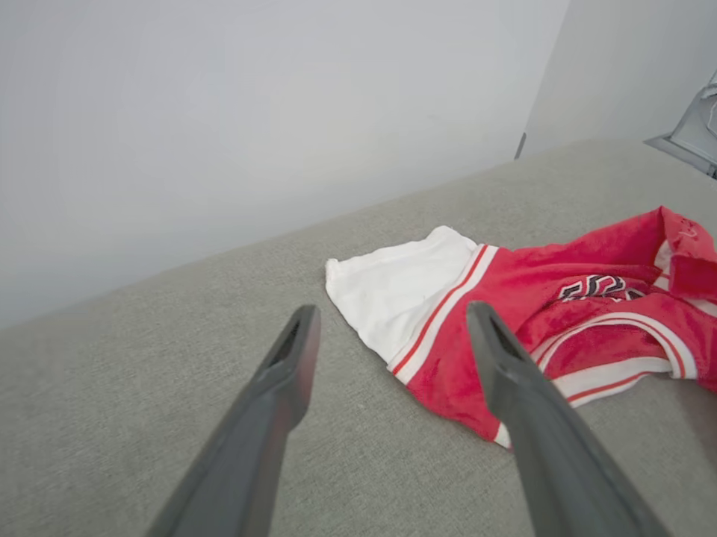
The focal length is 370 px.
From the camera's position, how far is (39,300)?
43.7 cm

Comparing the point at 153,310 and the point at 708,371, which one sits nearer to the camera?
the point at 708,371

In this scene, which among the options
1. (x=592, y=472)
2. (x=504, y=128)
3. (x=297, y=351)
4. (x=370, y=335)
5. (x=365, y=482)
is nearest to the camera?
(x=592, y=472)

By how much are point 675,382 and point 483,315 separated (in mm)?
272

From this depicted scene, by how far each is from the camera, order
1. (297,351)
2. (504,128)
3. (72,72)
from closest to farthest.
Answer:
1. (297,351)
2. (72,72)
3. (504,128)

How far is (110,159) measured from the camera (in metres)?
0.391

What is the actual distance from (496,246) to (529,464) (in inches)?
12.41

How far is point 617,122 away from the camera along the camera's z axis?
3.226 ft

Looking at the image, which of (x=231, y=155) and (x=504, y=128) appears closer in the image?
(x=231, y=155)

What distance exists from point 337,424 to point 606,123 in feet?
3.712

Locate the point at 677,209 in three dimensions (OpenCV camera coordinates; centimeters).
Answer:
(40.0, -7.6, 41.5)

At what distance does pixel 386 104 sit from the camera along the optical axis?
0.514 metres

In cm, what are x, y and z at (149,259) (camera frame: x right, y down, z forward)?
(-25.3, -1.0, 47.4)

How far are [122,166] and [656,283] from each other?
0.516m

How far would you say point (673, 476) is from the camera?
0.205 metres

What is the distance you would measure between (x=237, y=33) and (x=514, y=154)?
1.868ft

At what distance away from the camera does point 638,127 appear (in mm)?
1071

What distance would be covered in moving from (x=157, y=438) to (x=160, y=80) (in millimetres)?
323

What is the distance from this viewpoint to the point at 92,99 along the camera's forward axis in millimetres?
354

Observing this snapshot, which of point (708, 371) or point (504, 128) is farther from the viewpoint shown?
point (504, 128)

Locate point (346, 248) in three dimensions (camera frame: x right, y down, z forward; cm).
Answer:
(-1.1, -1.9, 36.7)

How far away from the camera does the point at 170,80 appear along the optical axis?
1.231 ft

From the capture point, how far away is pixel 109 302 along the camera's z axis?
1.073ft
